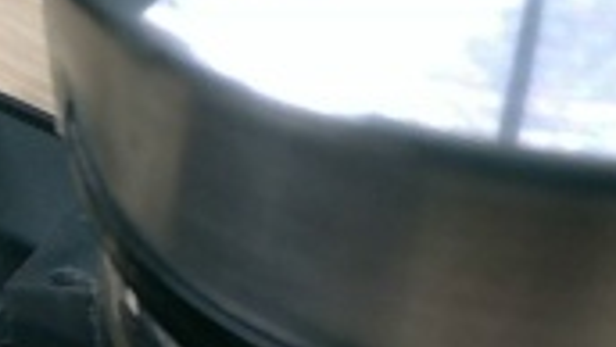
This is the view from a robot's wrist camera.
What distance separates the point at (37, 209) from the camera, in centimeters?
35.5 centimeters
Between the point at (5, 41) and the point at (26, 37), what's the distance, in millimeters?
12 millimeters
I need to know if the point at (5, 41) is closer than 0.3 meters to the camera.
nope
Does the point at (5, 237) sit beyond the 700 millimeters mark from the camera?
nope
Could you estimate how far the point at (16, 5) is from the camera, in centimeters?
50.5 centimeters
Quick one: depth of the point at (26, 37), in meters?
0.478 meters
